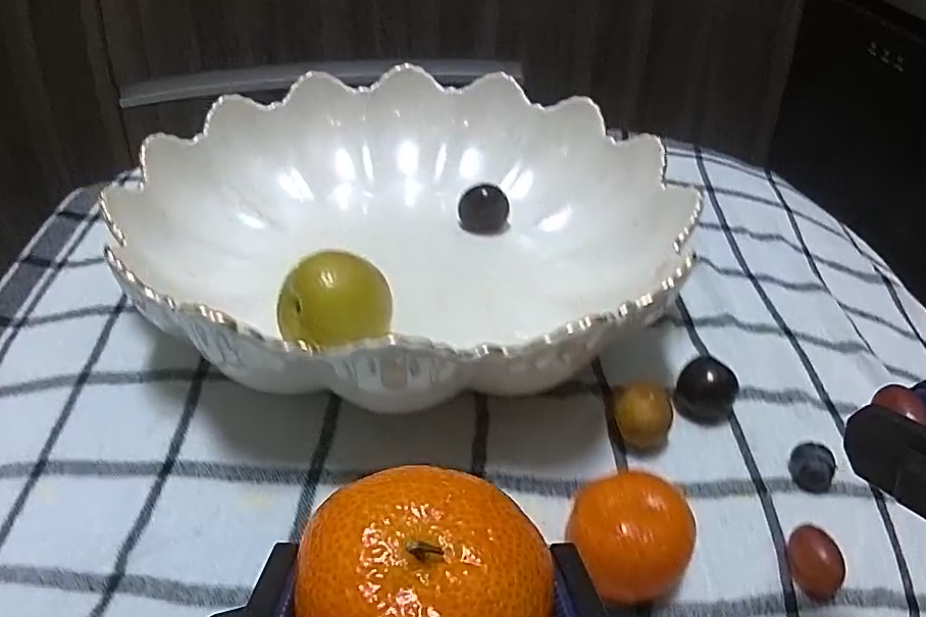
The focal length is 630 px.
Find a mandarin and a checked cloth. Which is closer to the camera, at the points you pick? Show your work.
Mandarin: at (421, 577), depth: about 9.1 cm
Checked cloth: at (82, 490), depth: about 22.5 cm
Depths: 9.1 < 22.5
Closer to the camera: mandarin
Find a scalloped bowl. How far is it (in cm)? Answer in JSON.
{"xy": [365, 172], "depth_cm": 37.7}
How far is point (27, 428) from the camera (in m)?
0.245
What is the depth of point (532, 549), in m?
0.102
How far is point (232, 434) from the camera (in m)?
0.249
